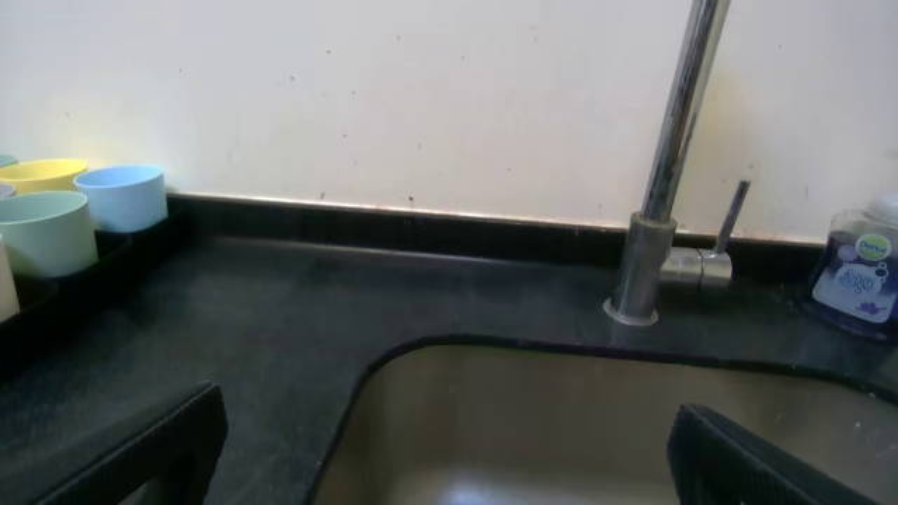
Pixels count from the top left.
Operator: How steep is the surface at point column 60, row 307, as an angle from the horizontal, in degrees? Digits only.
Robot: 88
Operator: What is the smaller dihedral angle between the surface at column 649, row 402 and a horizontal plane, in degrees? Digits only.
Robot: 85
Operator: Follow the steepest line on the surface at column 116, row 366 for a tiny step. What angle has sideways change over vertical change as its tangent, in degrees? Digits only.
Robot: 90
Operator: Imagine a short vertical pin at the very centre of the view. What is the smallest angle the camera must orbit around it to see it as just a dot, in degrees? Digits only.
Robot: 62
